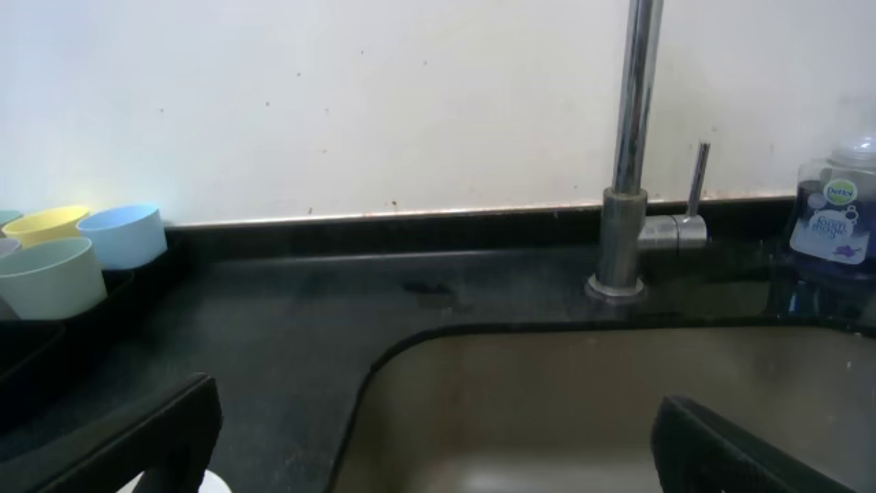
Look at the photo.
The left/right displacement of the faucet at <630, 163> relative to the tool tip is 14.2 cm to the right.
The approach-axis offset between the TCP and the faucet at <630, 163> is 29.5 cm.
